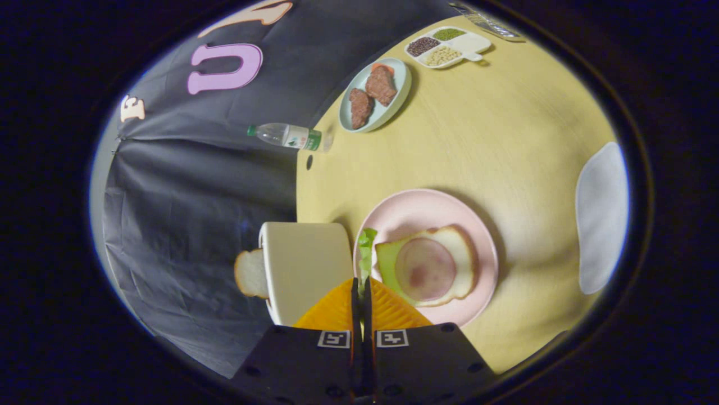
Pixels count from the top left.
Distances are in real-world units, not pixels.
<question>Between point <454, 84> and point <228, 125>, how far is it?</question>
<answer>Roughly 33.4 inches in a straight line.</answer>
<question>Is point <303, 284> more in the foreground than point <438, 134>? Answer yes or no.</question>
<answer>no</answer>
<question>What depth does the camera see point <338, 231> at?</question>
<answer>13.1 inches, roughly.</answer>
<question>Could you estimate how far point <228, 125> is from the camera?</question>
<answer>It's 22.0 inches away.</answer>
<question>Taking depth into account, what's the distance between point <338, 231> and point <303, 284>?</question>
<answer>About 5.0 inches.</answer>
